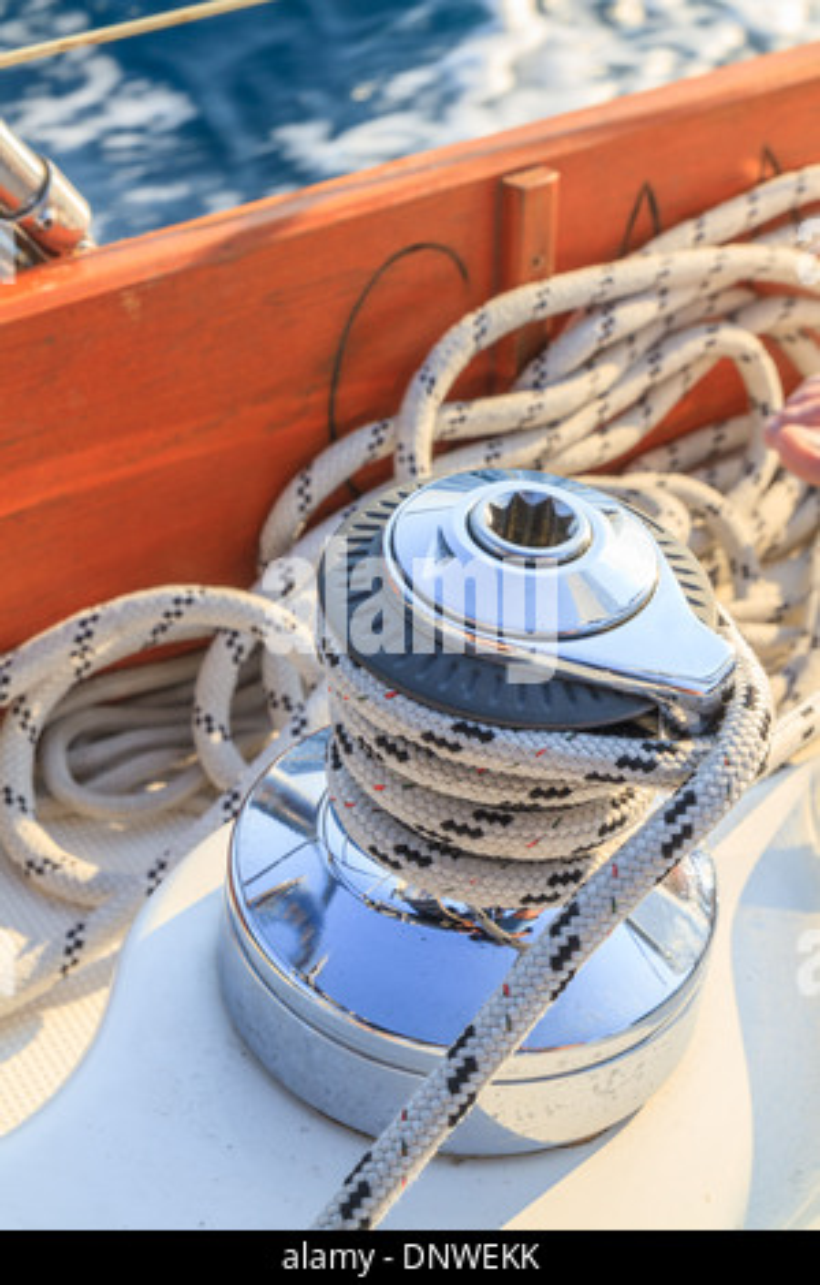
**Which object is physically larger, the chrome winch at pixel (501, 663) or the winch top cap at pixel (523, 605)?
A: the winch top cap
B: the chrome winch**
B

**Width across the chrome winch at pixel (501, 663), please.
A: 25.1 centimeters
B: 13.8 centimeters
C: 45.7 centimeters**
B

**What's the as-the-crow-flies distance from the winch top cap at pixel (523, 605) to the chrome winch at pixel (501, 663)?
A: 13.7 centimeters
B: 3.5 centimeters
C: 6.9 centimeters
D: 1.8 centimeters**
D

